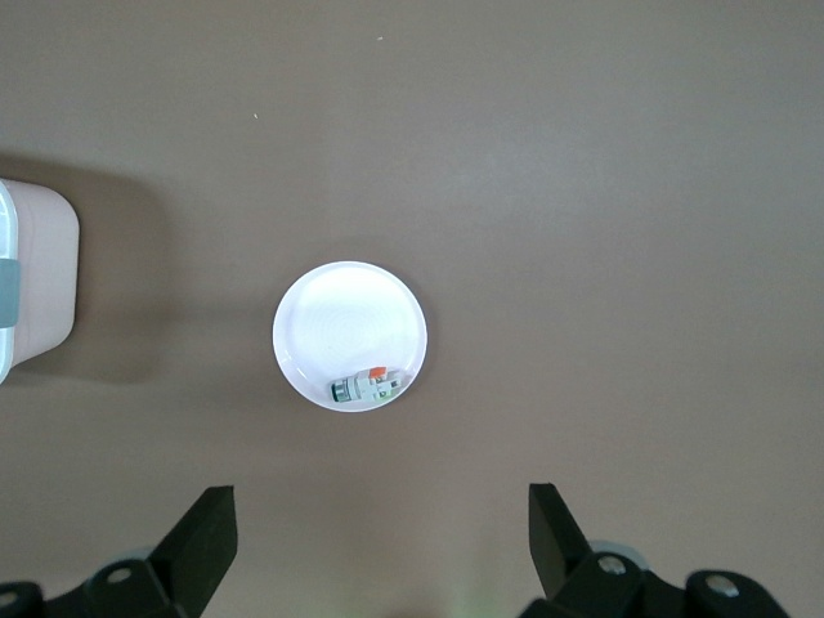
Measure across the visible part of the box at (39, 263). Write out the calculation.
Actual span: about 18.5 cm
Edge pixels: (39, 186), (39, 354)
Span in the image = 354 - 186 = 168 px
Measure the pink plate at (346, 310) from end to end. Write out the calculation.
Actual span: about 18.5 cm
Edge pixels: (273, 336), (428, 336)
Span in the image = 428 - 273 = 155 px
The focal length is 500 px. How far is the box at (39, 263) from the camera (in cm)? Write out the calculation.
Depth = focal length * actual span / span in the image = 500 * 18.5 / 168 = 55.1 cm
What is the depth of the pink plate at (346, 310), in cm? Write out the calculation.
Depth = focal length * actual span / span in the image = 500 * 18.5 / 155 = 59.7 cm
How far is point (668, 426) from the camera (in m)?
0.629
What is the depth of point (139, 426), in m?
0.630
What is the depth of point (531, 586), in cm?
66.5
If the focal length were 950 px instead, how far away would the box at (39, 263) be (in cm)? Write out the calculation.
Depth = focal length * actual span / span in the image = 950 * 18.5 / 168 = 104.6 cm
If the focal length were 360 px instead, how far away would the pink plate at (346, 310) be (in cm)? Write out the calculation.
Depth = focal length * actual span / span in the image = 360 * 18.5 / 155 = 43.0 cm
